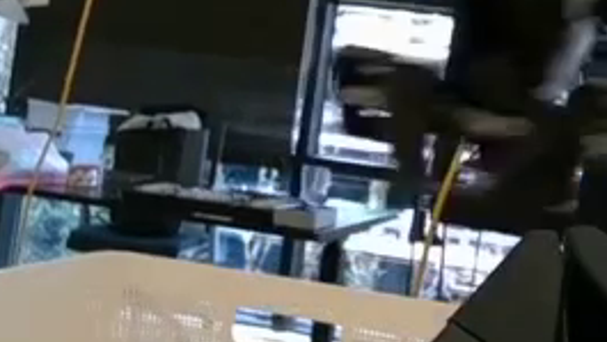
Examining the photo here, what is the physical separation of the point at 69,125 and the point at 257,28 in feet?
2.925

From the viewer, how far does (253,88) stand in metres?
3.498

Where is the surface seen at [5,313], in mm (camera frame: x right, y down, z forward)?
(-174, 85, 504)

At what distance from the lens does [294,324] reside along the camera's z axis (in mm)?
547

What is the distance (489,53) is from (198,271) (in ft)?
0.983

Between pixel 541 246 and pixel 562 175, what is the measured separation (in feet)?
0.895

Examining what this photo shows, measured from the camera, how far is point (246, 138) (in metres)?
3.505

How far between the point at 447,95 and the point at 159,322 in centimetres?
30.5

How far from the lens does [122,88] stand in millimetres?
3672

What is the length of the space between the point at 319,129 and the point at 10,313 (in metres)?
2.925

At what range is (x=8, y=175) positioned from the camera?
2.481 meters

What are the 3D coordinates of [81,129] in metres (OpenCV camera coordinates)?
(-0.852, -0.170, 3.217)

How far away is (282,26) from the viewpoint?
3.460 metres

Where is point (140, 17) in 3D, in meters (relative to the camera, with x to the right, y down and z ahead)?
(-0.724, -0.714, 3.653)

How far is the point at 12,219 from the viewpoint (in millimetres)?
3080

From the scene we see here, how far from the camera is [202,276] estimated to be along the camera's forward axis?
573 mm

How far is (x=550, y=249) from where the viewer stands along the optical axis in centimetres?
9.1
